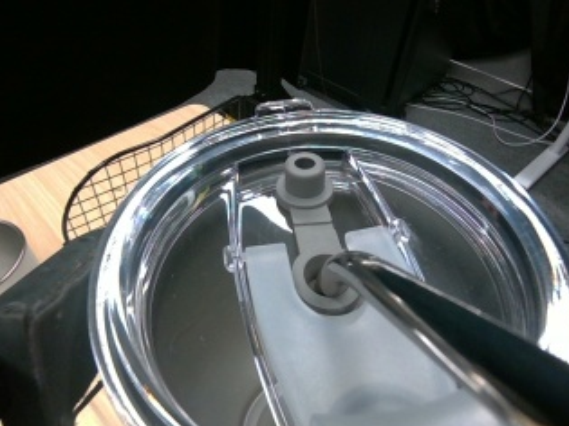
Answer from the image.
[request] As seen in the photo, which lies farther from the camera: pixel 60,361 or pixel 134,56?
[reply] pixel 134,56
[request] As seen in the photo, which lies farther from the camera: pixel 89,100 or pixel 317,65?
[reply] pixel 317,65
[request] As seen in the photo, which lies farther from the camera: pixel 116,80 or pixel 524,166?
[reply] pixel 524,166
[request] Say whether pixel 360,65 is located less than 0.7 m from the camera that shot this.
[reply] no
[request] I'd like to know the distance between pixel 524,166 and pixel 116,80. Report lengths in metres. Roughly is fine.
[reply] about 1.6 m
